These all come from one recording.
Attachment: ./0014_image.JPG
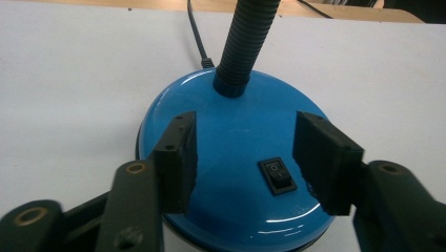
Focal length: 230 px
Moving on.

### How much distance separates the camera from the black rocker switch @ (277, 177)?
126 millimeters

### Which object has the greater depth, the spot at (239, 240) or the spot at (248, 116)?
The spot at (248, 116)

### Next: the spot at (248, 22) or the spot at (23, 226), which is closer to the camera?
The spot at (23, 226)

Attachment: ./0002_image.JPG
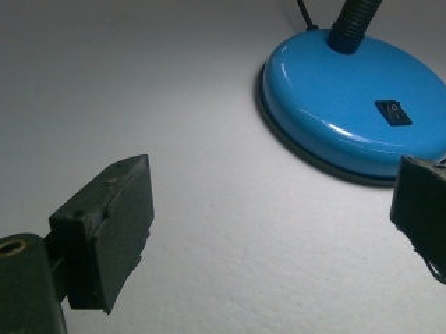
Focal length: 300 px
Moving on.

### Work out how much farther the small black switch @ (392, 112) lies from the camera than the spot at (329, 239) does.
26 millimeters

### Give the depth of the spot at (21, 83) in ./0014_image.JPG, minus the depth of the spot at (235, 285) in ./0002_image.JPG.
31 millimeters

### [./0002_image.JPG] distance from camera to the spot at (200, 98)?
208 millimeters

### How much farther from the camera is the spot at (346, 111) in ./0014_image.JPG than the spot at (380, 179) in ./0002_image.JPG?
47 millimeters

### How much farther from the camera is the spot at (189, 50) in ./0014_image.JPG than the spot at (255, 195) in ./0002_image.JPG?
67 millimeters

